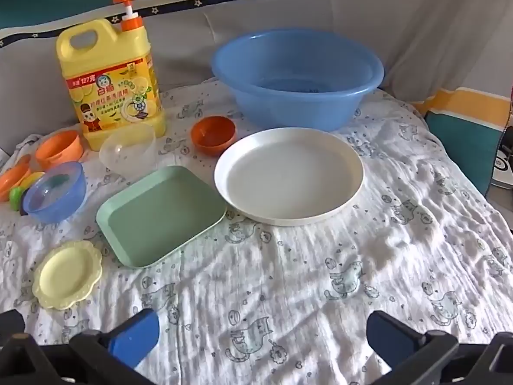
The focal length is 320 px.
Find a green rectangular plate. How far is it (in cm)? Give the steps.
Location: (162, 214)
Endpoints: (109, 245), (206, 182)
Size in the image = √((206 - 109)² + (245 - 182)²) = 116 px
True size ≈ 14.3 cm
Depth = focal length · true size / size in the image = 320 · 14.3 / 116 = 39.4 cm
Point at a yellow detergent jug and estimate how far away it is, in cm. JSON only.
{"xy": [113, 70], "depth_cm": 40.4}
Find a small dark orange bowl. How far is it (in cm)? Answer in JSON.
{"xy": [213, 134], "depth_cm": 46.5}
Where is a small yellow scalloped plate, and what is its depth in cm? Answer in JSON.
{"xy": [68, 275], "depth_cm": 33.0}
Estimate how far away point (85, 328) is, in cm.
28.6
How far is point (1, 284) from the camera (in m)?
0.327
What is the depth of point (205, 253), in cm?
34.4
